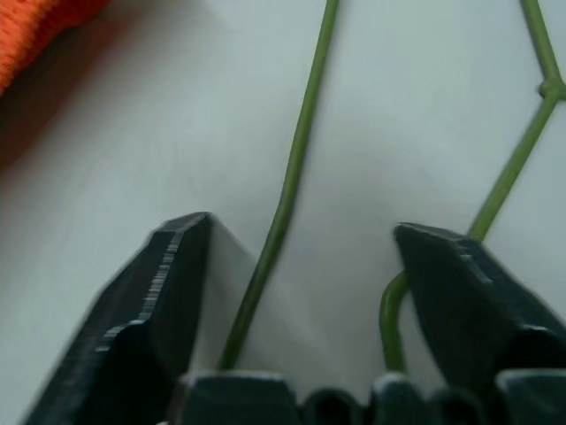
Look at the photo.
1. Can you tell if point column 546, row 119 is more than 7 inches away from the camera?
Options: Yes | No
No
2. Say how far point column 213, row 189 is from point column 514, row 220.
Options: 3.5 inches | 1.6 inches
3.5 inches
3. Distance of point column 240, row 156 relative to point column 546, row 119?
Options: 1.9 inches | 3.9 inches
3.9 inches
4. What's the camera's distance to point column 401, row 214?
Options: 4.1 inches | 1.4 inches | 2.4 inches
4.1 inches
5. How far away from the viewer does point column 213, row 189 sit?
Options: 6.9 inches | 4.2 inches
4.2 inches
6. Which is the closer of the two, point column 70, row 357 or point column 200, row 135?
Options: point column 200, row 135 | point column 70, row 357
point column 70, row 357
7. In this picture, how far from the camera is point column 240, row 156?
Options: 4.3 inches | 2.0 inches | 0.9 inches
4.3 inches
